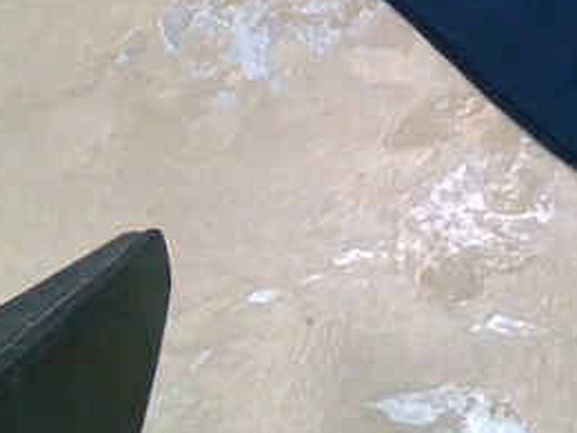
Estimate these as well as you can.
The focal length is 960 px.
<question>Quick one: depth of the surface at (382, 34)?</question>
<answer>0.240 m or so.</answer>
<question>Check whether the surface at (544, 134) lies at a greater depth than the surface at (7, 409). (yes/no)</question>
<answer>yes</answer>
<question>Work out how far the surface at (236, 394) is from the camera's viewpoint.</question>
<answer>It's about 0.221 m away.</answer>
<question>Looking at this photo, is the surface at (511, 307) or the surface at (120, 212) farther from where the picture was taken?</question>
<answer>The more distant is the surface at (120, 212).</answer>
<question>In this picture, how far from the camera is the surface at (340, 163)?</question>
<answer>The surface at (340, 163) sits about 0.231 m away.</answer>
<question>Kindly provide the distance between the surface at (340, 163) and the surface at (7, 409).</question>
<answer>That's roughly 0.142 m.</answer>
